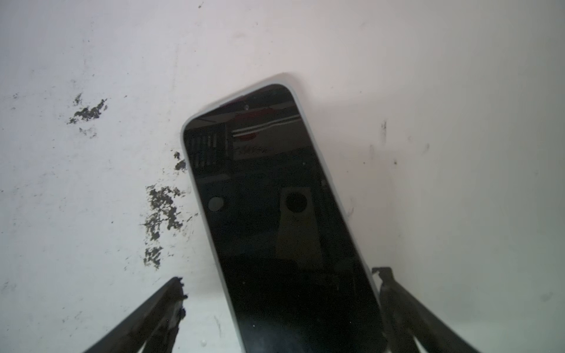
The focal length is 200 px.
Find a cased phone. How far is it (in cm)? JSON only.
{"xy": [275, 214], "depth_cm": 11.5}
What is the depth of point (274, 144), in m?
0.12
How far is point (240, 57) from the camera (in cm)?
13.7
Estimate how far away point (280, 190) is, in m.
0.12
